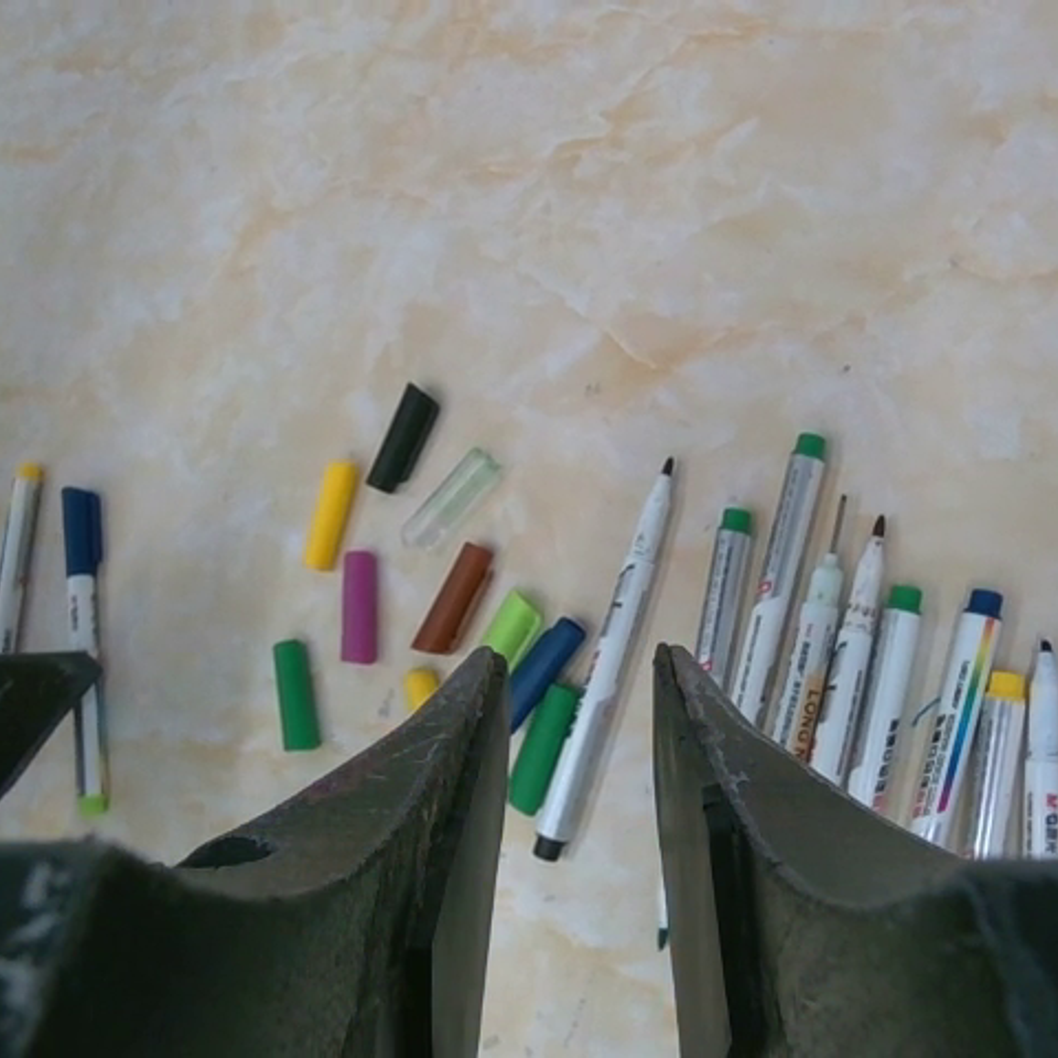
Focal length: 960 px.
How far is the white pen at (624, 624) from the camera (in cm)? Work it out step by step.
Physical size ≈ 12.7 cm
Edge pixels: (546, 857), (672, 484)
Size in pixels = √((672 − 546)² + (857 − 484)²) = 394 px
Depth = focal length × physical size / size in pixels = 960 × 12.7 / 394 = 30.9 cm
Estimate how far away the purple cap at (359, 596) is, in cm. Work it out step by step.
Physical size ≈ 4.0 cm
Edge pixels: (359, 552), (359, 662)
Size in pixels = 662 − 552 = 110 px
Depth = focal length × physical size / size in pixels = 960 × 4.0 / 110 = 34.9 cm
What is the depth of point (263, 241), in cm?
41.2
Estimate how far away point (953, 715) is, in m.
0.264
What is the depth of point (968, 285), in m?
0.295
